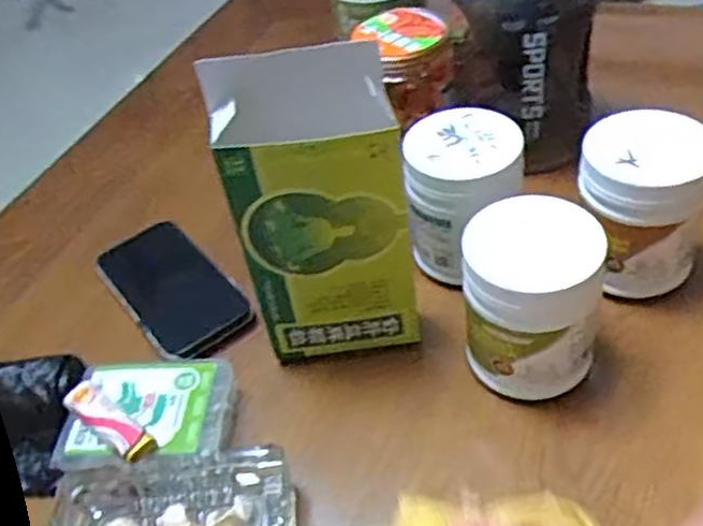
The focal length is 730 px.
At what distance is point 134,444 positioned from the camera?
47.8 cm

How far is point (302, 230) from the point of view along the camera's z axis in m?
0.47

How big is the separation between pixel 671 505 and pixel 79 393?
39.2 cm

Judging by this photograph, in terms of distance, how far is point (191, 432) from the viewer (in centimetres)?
48.9

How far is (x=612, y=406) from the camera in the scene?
0.51 m

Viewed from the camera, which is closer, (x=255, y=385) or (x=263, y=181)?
(x=263, y=181)

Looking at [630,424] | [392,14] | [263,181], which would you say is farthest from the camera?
[392,14]

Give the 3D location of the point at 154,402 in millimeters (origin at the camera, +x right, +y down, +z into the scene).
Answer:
(-138, 97, 510)

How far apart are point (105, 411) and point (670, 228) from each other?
1.352 ft

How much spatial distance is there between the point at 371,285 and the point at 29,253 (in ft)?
1.16

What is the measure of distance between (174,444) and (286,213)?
17.1 cm

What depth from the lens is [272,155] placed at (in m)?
0.43

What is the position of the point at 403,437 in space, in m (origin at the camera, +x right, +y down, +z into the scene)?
(0.036, 0.121, 0.506)

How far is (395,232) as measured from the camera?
476 mm

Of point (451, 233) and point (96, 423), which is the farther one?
point (451, 233)

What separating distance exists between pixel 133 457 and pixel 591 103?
514mm

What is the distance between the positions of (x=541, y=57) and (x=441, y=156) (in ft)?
0.47

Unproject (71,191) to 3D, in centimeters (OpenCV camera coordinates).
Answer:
(-30.0, -7.7, 78.4)

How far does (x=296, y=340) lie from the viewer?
548 mm

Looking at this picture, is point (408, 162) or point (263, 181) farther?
point (408, 162)

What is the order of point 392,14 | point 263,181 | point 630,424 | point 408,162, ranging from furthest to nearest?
point 392,14
point 408,162
point 630,424
point 263,181

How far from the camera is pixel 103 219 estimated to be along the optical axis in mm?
781

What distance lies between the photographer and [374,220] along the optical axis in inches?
18.43
